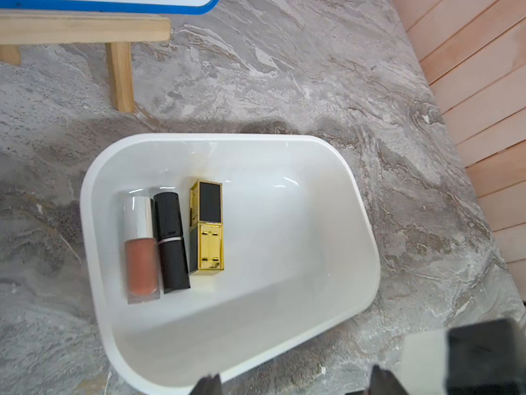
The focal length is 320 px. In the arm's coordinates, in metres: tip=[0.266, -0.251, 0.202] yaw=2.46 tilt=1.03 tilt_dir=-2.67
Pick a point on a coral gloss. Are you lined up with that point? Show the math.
Coral gloss: at (141, 252)
Going straight down, the gripper lands at: (153, 373)
Error right in the image ≈ -0.026 m
Error up in the image ≈ 0.074 m
Image right, in the arm's axes = (cos(yaw), sin(yaw)) = (cos(2.46), sin(2.46)) = (-0.777, 0.630)
Image up, in the arm's axes = (-sin(yaw), cos(yaw)) = (-0.630, -0.777)
Move = error right × image right + error up × image up = -0.026 × (-0.777, 0.630) + 0.074 × (-0.630, -0.777) = (-0.026, -0.074) m
Target = tip + move = (0.266, -0.251) + (-0.026, -0.074) = (0.240, -0.325) m
Distance to move = √((-0.026)² + (-0.074)²) = 0.078 m
Lined up (within 0.02 m)? 0.078 ≥ 0.02, so no
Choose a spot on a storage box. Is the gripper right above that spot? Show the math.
Storage box: at (282, 266)
Going straight down, the gripper lands at: (153, 373)
Error right in the image ≈ 0.109 m
Error up in the image ≈ 0.087 m
Image right, in the arm's axes = (cos(yaw), sin(yaw)) = (cos(2.46), sin(2.46)) = (-0.777, 0.630)
Image up, in the arm's axes = (-sin(yaw), cos(yaw)) = (-0.630, -0.777)
Move = error right × image right + error up × image up = 0.109 × (-0.777, 0.630) + 0.087 × (-0.630, -0.777) = (-0.140, 0.001) m
Target = tip + move = (0.266, -0.251) + (-0.140, 0.001) = (0.126, -0.250) m
Distance to move = √((-0.140)² + 0.001²) = 0.140 m
Lined up (within 0.02 m)? 0.140 ≥ 0.02, so no
